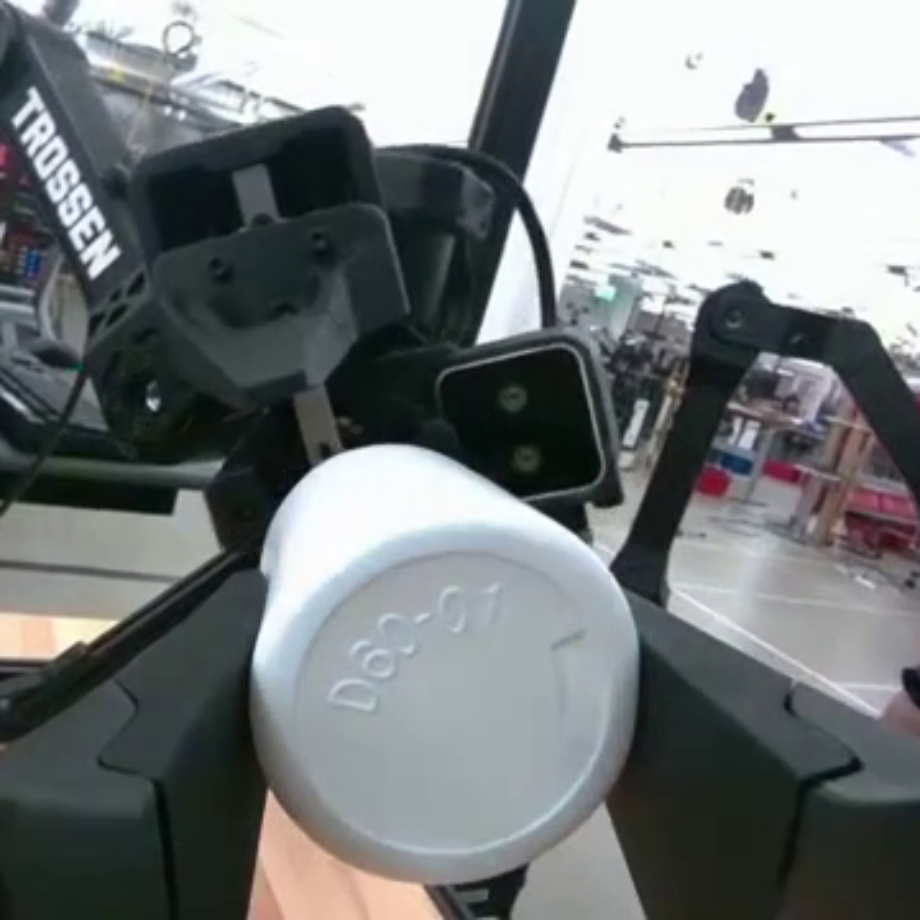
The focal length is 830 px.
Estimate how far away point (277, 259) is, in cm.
19.4
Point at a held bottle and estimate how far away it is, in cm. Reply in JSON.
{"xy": [440, 658], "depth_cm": 7.9}
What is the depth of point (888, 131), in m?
4.043
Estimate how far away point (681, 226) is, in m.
4.593
